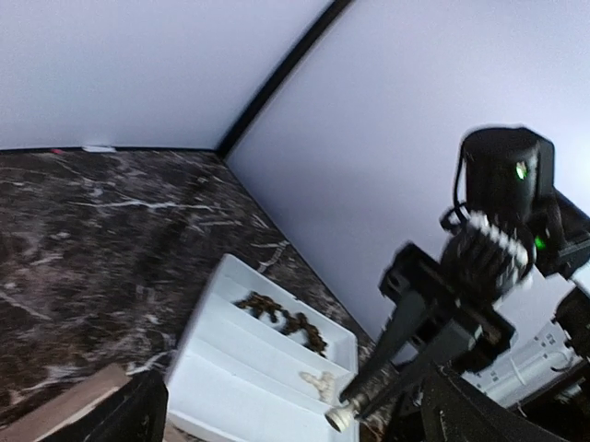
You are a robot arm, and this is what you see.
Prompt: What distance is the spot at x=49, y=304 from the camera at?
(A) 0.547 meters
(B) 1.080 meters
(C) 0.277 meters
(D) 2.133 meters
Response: C

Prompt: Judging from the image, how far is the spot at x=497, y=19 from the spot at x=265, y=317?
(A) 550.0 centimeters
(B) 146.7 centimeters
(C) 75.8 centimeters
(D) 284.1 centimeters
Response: C

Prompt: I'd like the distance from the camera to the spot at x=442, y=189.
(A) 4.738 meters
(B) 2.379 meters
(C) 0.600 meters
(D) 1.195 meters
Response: C

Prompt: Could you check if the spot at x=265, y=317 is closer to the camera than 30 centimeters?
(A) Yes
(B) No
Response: B

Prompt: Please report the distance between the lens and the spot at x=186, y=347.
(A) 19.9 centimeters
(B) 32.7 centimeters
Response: B

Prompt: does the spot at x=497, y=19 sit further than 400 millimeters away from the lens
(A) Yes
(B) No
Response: A

